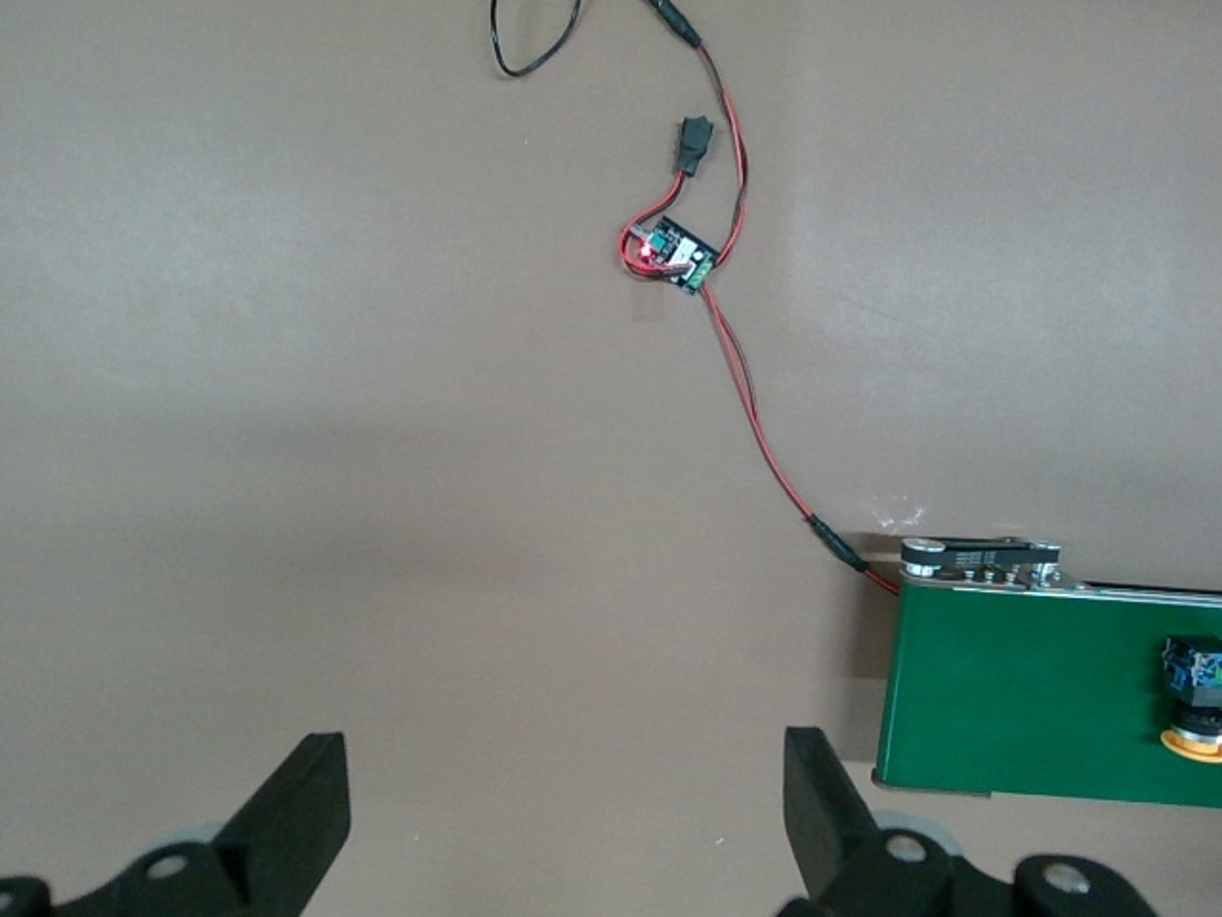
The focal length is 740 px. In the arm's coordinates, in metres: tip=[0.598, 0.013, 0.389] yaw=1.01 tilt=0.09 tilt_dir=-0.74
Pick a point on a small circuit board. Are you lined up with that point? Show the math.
Small circuit board: at (673, 247)
Spot straight below the gripper: (611, 457)
Offset right in the image ≈ 0.045 m
Offset up in the image ≈ 0.151 m
Image right, in the arm's axes = (cos(yaw), sin(yaw)) = (cos(1.01), sin(1.01)) = (0.532, 0.847)
Image up, in the arm's axes = (-sin(yaw), cos(yaw)) = (-0.847, 0.532)
Move = offset right * image right + offset up * image up = 0.045 * (0.532, 0.847) + 0.151 * (-0.847, 0.532) = (-0.104, 0.118) m
Target = tip + move = (0.598, 0.013) + (-0.104, 0.118) = (0.494, 0.131) m
Length of the move = sqrt((-0.104)^2 + 0.118^2) = 0.157 m
Lined up (within 0.02 m)? 0.157 >= 0.02, so no
